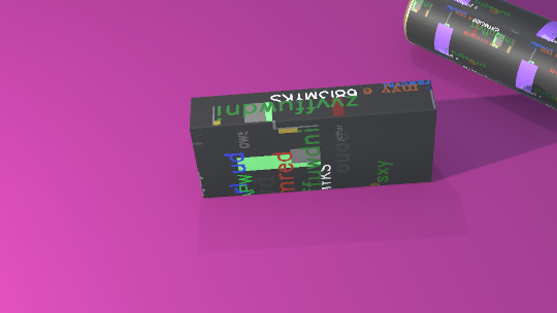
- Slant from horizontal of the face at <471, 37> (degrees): 59
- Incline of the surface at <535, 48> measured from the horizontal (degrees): 37
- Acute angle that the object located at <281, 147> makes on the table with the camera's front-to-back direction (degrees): 88
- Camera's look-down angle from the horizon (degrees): 46
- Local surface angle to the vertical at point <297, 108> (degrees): 90
